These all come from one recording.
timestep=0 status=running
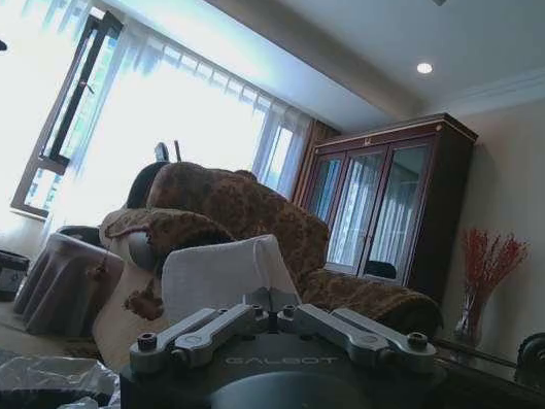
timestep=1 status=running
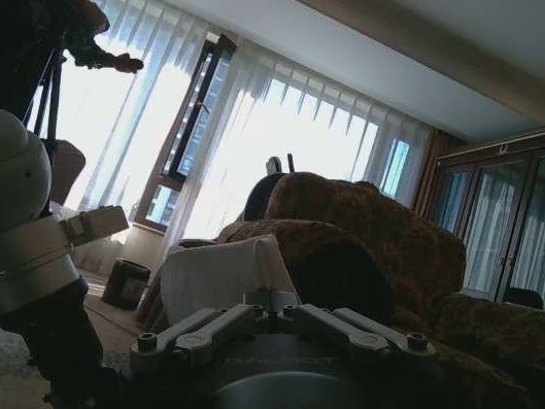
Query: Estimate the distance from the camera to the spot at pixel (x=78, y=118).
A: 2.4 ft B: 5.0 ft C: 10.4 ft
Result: C
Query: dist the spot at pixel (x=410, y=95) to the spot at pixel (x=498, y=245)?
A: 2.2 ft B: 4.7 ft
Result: B
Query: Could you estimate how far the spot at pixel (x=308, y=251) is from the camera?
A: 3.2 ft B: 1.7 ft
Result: A
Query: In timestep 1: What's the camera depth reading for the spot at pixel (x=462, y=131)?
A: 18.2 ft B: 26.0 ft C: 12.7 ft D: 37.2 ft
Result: C
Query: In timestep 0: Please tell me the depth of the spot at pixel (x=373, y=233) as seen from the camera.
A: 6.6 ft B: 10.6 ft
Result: B
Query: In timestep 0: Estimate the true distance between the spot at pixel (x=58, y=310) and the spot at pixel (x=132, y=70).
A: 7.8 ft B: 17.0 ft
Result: A
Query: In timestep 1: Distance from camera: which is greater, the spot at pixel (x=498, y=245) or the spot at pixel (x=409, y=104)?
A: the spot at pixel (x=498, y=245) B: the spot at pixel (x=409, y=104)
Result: B
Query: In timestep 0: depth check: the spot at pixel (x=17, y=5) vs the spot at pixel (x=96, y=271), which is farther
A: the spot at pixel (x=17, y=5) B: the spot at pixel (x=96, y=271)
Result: A
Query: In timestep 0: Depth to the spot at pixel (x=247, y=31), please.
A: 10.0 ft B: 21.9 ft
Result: A
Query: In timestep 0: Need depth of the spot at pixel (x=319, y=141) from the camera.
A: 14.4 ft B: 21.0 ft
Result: A
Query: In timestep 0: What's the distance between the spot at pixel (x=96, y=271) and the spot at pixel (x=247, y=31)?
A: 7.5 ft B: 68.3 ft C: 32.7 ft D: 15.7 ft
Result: A
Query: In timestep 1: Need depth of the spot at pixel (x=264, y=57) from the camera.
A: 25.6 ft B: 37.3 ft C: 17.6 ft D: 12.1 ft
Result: D
